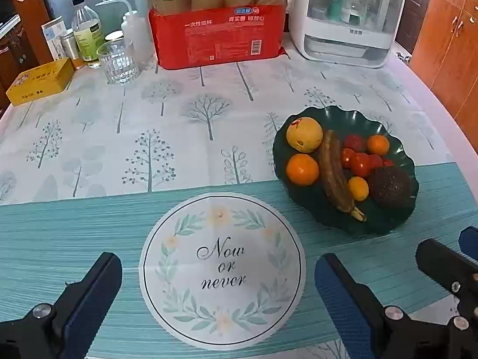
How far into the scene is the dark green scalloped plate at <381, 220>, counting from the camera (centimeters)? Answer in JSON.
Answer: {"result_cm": 31.1}
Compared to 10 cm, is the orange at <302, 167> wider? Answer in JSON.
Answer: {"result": false}
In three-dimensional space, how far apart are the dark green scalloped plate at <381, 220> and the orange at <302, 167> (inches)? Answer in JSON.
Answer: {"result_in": 5.3}
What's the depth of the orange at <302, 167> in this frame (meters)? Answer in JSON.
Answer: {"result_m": 0.340}
